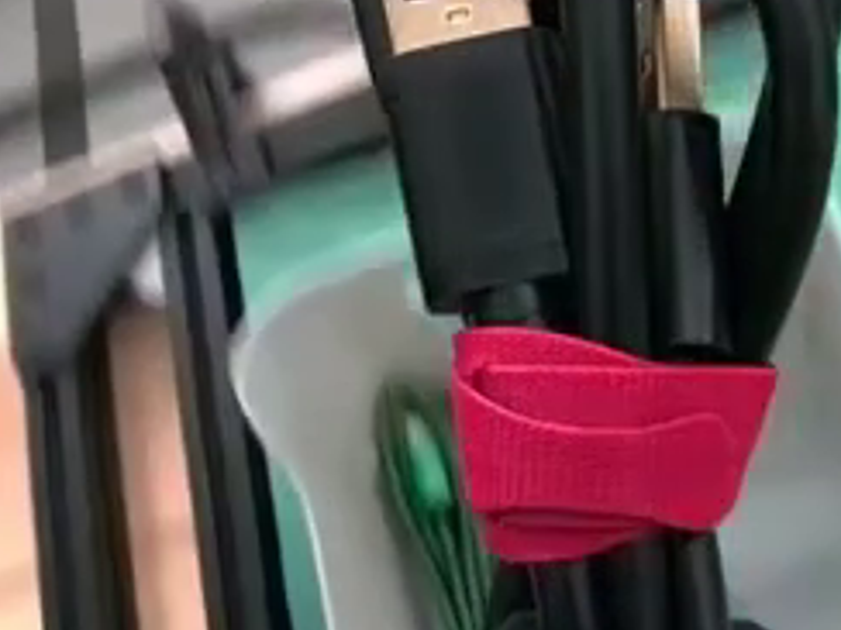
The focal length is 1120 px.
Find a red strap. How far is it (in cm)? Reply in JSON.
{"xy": [608, 438], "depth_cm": 8.8}
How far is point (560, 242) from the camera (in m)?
0.090
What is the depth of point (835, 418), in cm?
29.8
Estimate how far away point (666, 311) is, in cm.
9.0
